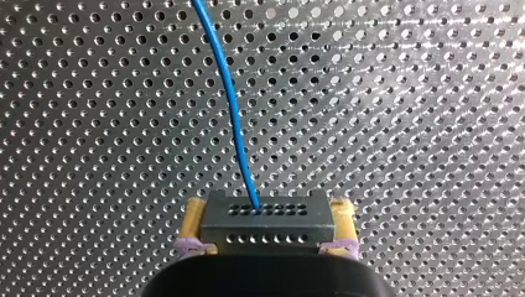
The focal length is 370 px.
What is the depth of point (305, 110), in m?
0.369
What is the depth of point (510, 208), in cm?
39.3
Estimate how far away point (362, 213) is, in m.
0.405
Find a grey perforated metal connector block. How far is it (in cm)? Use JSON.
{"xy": [286, 227], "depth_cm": 10.8}
